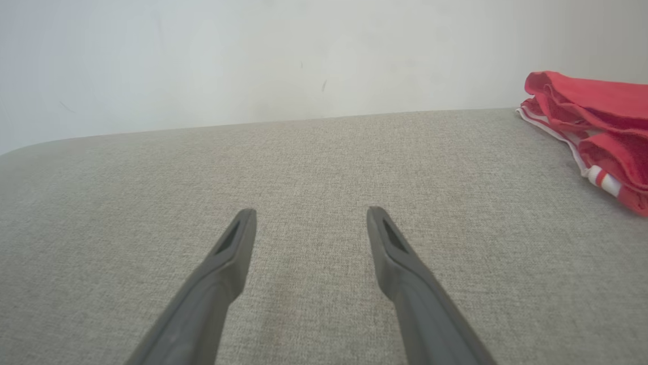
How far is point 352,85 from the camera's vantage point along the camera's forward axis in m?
0.475

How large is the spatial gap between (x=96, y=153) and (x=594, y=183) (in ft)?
1.557

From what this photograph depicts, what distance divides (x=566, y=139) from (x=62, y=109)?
34.15 inches

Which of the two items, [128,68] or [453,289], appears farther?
[128,68]

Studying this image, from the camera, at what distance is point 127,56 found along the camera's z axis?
20.22 inches

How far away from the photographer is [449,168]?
0.205 meters

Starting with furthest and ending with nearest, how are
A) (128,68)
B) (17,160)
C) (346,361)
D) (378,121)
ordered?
(128,68) → (17,160) → (378,121) → (346,361)

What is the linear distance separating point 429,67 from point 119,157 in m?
0.441

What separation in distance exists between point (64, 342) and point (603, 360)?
0.787 ft

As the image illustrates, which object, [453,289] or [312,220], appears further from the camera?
[312,220]

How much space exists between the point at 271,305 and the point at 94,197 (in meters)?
0.205

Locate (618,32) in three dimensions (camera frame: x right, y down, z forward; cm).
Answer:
(40.4, -20.7, 37.3)

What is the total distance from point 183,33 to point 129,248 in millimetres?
436

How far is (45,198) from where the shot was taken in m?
0.243

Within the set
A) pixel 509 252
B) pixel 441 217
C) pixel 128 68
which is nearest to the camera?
pixel 509 252

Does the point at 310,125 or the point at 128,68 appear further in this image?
the point at 128,68

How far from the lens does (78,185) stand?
254 millimetres

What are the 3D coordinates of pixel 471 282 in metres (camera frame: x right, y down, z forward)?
(0.070, 0.048, 0.126)

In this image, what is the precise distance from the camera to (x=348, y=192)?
0.193m

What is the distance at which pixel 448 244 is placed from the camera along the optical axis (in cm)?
14.6

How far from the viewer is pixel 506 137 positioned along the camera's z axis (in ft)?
0.787

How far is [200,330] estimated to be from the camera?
0.061 meters

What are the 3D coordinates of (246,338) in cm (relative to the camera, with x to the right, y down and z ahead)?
(-3.5, 7.0, 11.7)
